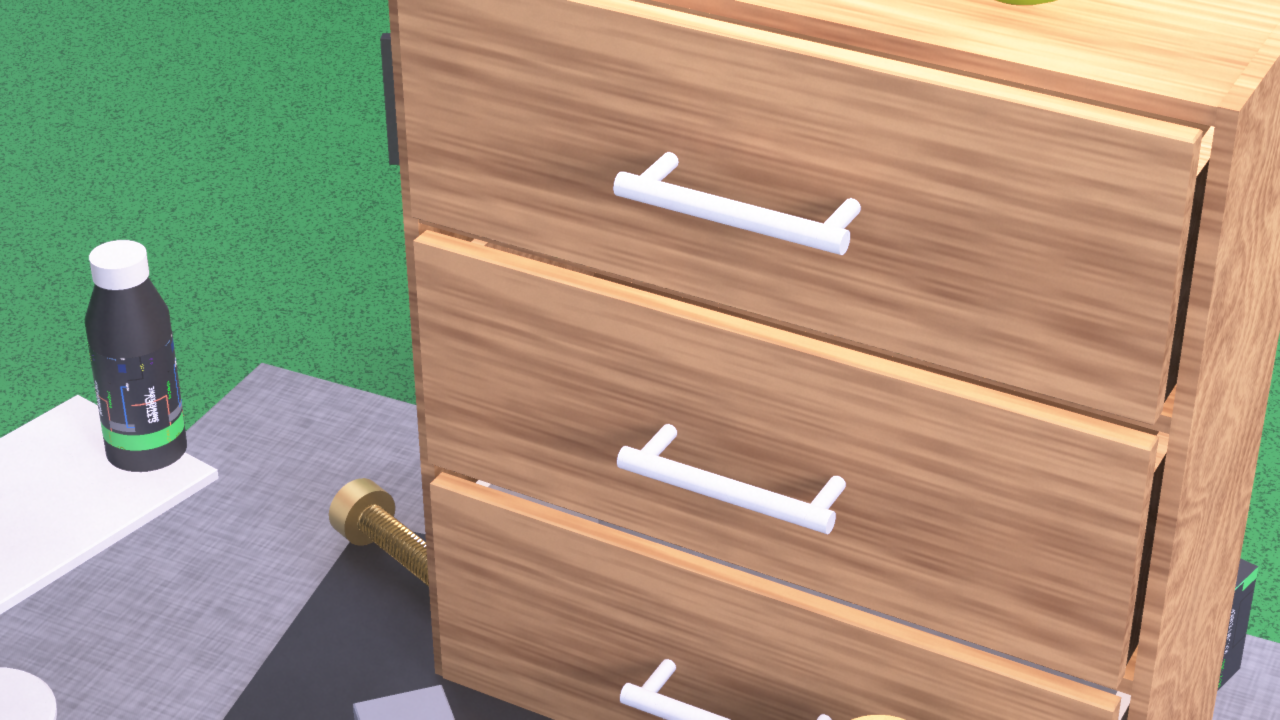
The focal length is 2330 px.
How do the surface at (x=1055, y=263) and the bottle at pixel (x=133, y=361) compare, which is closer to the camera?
surface at (x=1055, y=263)
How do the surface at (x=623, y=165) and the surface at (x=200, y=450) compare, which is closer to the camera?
surface at (x=623, y=165)
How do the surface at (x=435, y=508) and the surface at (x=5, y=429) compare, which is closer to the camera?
surface at (x=435, y=508)
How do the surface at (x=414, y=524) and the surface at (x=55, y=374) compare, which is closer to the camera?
surface at (x=414, y=524)
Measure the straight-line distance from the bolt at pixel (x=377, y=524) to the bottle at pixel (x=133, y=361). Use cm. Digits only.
22
